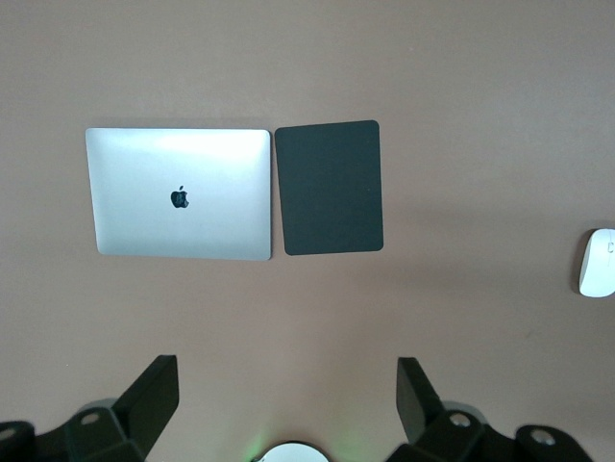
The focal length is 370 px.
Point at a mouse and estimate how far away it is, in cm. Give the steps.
Pixel: (597, 281)
Endpoints: (597, 230), (597, 296)
Apparent size = 296 - 230 = 66 px
True size ≈ 10.9 cm
Depth = focal length × true size / apparent size = 370 × 10.9 / 66 = 61.1 cm
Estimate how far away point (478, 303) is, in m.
0.627
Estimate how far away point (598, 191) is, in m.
0.578
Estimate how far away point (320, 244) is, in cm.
62.1
